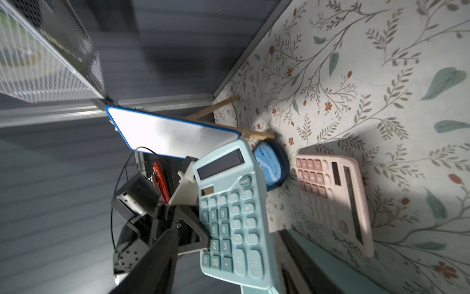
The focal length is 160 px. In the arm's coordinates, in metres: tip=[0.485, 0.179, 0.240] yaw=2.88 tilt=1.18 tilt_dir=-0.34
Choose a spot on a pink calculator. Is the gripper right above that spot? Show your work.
Pink calculator: pixel (335, 198)
Going straight down, the gripper lands at: (427, 163)
Error right in the image ≈ -0.066 m
Error up in the image ≈ -0.087 m
Image right, in the arm's axes = (cos(yaw), sin(yaw)) = (cos(2.88), sin(2.88)) = (-0.966, 0.259)
Image up, in the arm's axes = (-sin(yaw), cos(yaw)) = (-0.259, -0.966)
Move = error right * image right + error up * image up = -0.066 * (-0.966, 0.259) + (-0.087) * (-0.259, -0.966) = (0.086, 0.067) m
Goal = tip + move = (0.485, 0.179) + (0.086, 0.067) = (0.571, 0.246) m
Distance to move = sqrt(0.086^2 + 0.067^2) = 0.109 m
Lined up (within 0.02 m)? 0.109 >= 0.02, so no
